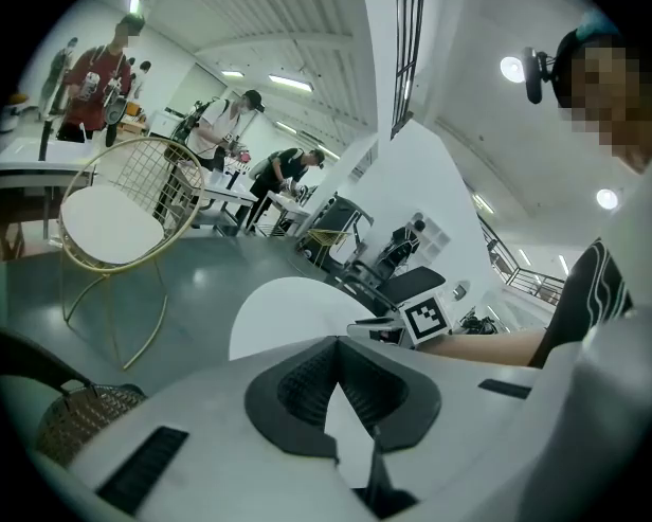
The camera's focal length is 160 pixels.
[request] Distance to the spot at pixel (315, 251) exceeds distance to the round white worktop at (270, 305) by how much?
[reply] 2.03 meters
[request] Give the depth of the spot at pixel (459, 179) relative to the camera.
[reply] 2.57 meters
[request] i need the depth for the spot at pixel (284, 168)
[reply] 2.08 meters
